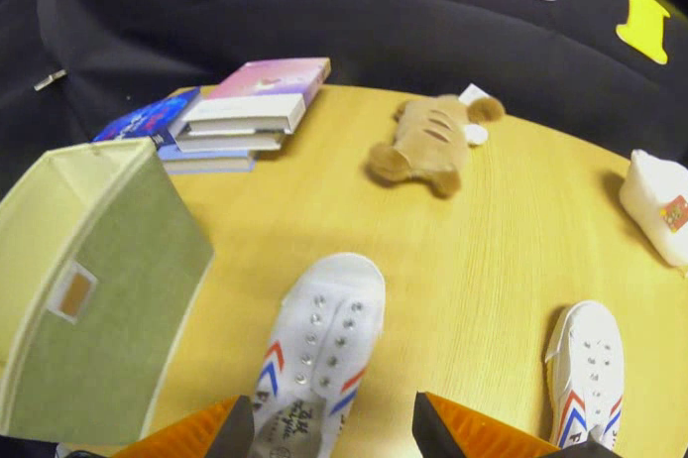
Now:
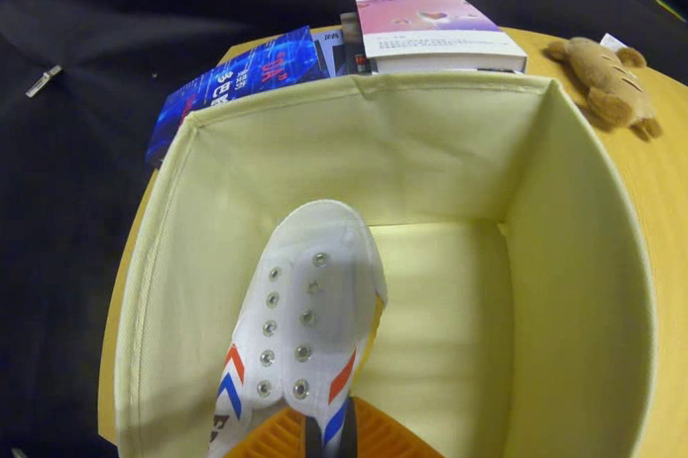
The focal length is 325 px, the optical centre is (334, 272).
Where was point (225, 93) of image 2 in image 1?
[125, 133]
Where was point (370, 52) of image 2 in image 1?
[188, 116]
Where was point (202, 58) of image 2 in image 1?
[163, 93]
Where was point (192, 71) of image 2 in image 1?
[155, 102]
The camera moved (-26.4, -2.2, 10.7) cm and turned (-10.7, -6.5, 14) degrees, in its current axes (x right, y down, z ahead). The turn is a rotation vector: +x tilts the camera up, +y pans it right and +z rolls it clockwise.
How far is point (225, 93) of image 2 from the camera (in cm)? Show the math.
Match in image 1: (125, 133)
Lens distortion: too large to triangulate
Depth by eye ≈ 33.7 cm
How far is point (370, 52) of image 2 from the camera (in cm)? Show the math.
Match in image 1: (188, 116)
Lens distortion: too large to triangulate
Depth by eye ≈ 24.5 cm
